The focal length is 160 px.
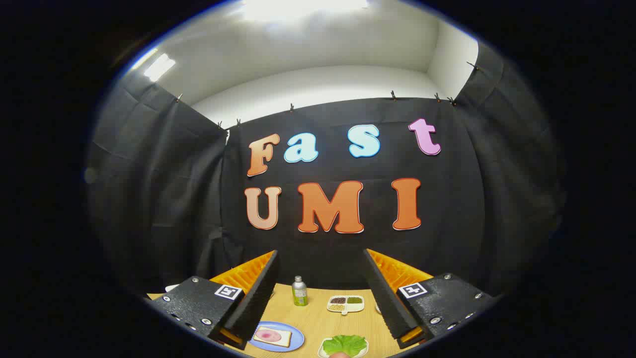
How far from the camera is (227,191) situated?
1.150 metres

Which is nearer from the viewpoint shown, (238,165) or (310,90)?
(238,165)

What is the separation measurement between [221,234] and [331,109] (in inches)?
52.82

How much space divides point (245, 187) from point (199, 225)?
0.517 m

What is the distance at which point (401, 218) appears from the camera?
0.729 meters

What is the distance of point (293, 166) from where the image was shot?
0.963 meters

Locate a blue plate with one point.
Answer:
(293, 343)

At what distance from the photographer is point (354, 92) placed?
1.327 meters

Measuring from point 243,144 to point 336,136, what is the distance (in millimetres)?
751

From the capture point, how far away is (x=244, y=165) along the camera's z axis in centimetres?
111.3

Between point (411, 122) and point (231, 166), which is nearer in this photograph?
point (411, 122)

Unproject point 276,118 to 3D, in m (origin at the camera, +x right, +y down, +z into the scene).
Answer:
(-0.339, -0.565, 1.072)

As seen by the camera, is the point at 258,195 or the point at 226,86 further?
the point at 226,86

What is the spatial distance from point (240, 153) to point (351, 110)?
2.919 ft

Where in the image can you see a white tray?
(323, 353)

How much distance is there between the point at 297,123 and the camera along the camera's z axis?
39.37 inches

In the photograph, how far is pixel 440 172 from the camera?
0.690 meters

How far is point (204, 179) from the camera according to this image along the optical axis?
1034mm

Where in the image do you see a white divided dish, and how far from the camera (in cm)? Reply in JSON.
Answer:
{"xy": [346, 304], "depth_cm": 53.3}

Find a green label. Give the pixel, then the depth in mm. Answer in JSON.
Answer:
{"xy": [298, 295], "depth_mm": 520}

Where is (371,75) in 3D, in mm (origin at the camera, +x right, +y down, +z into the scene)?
(537, -1390, 1334)

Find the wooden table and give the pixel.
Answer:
[318, 317]
